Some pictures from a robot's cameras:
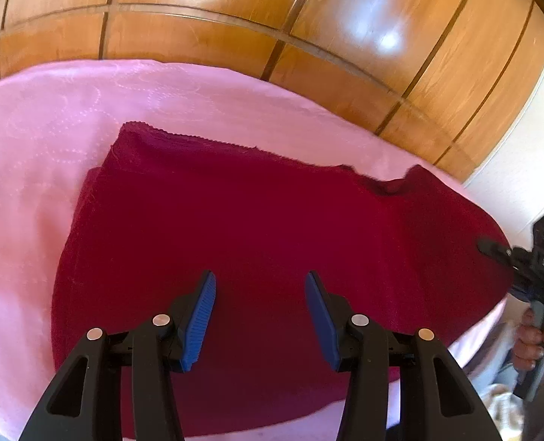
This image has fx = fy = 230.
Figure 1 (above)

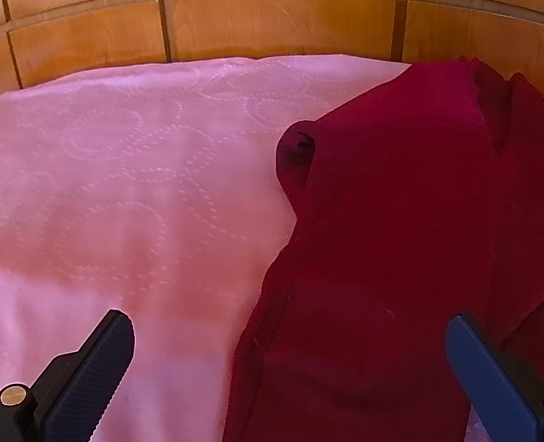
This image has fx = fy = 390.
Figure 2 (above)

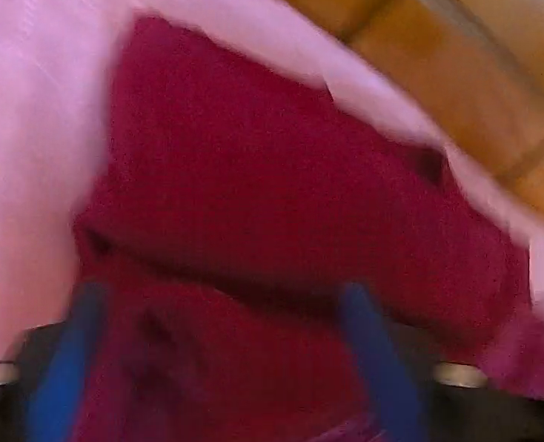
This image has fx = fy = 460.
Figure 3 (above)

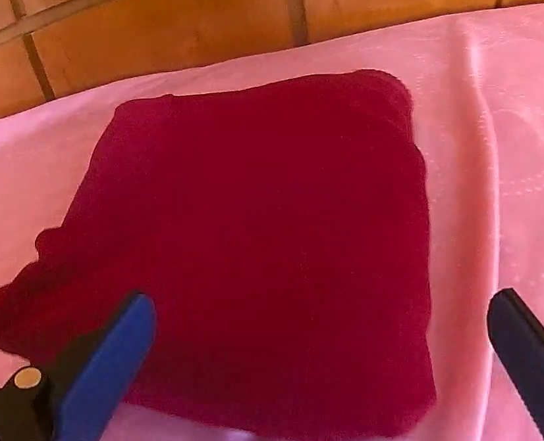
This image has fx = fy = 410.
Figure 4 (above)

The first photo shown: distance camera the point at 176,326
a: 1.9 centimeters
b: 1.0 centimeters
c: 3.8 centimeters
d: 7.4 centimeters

d

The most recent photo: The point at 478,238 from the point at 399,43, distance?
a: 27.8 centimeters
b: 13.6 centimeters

a

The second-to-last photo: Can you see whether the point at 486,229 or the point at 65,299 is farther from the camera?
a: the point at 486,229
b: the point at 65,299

a

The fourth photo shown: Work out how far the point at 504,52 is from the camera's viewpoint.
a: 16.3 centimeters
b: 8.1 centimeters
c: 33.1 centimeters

c

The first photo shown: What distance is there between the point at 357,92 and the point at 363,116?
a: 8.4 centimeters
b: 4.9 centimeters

a

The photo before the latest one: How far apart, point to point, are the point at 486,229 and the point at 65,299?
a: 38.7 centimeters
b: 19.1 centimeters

a

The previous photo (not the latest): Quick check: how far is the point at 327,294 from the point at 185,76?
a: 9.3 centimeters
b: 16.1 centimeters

b

